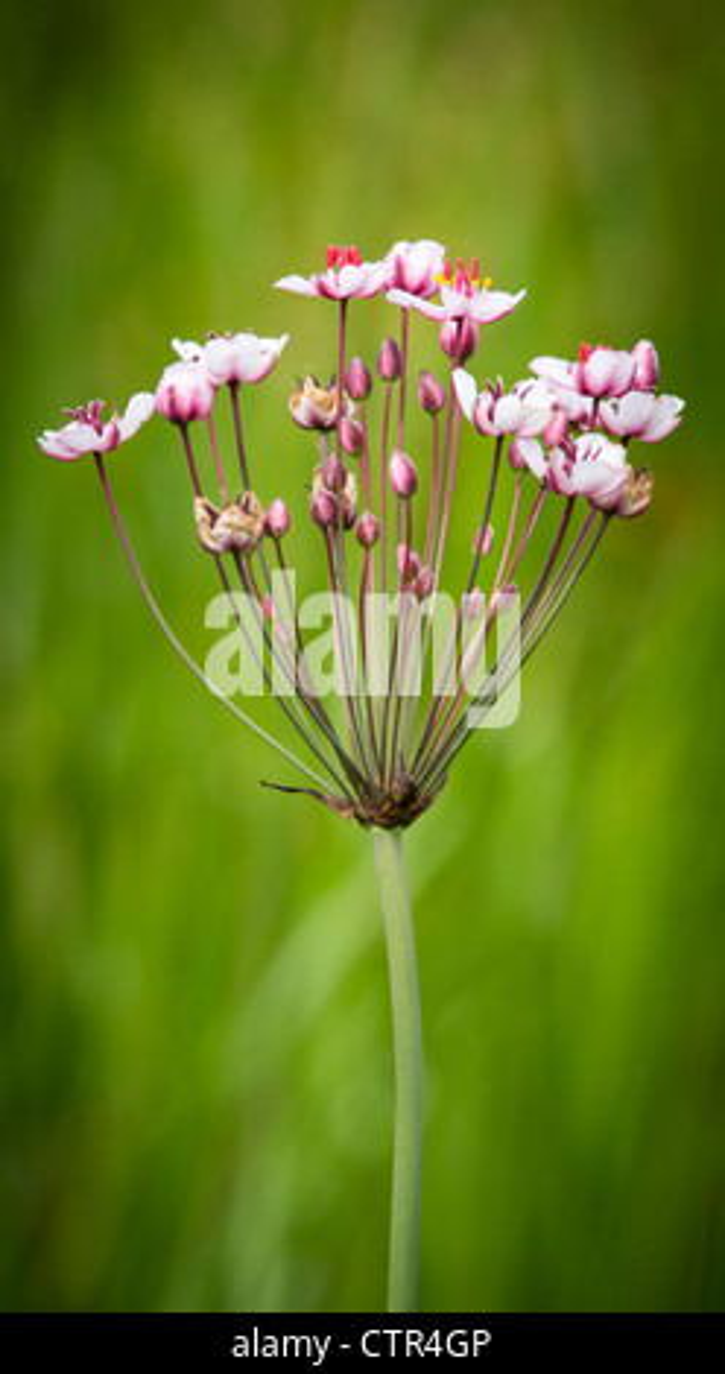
- What's the real length of the pink flower near x=460, y=296, longest dimension?
- Estimated 2.5 centimetres.
- In the actual world, the pink flower near x=460, y=296 is how far from the green stem near x=401, y=1074?
- Roughly 14.6 centimetres in a straight line.
- Wider than 16 centimetres? I mean the flower cluster crown near x=396, y=515.
- Nope.
